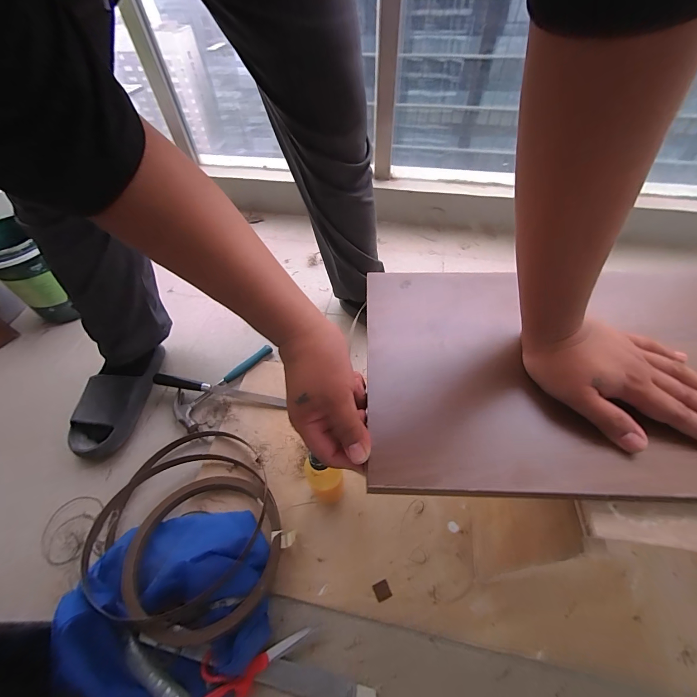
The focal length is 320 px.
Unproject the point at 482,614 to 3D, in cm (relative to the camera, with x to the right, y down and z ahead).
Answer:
(19.5, 38.8, 46.4)

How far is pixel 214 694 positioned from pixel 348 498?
11.70 inches

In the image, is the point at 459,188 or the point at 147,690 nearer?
the point at 147,690

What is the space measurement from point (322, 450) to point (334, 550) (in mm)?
345

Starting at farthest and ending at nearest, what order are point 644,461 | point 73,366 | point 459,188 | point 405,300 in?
point 459,188, point 73,366, point 405,300, point 644,461

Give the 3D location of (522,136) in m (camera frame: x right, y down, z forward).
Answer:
(0.131, -0.160, 0.240)

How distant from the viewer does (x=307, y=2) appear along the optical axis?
0.35m

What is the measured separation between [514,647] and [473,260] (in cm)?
86.8

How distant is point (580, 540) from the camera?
0.872 feet

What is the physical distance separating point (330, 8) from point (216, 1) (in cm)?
13.8

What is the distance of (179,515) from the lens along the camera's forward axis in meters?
0.55

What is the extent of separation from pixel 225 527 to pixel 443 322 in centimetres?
45.1

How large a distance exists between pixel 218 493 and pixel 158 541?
10.7 centimetres

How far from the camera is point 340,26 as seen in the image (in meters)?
0.37

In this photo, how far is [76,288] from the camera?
21.48 inches

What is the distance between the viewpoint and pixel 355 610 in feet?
1.57

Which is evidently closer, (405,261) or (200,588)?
(200,588)

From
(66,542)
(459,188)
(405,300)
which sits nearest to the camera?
(405,300)

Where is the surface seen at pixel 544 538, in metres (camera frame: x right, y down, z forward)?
(0.196, 0.191, 0.318)

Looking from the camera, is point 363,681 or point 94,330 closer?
point 363,681

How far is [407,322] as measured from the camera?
361 millimetres

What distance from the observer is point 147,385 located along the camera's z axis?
2.309 feet

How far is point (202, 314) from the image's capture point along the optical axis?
0.96 metres
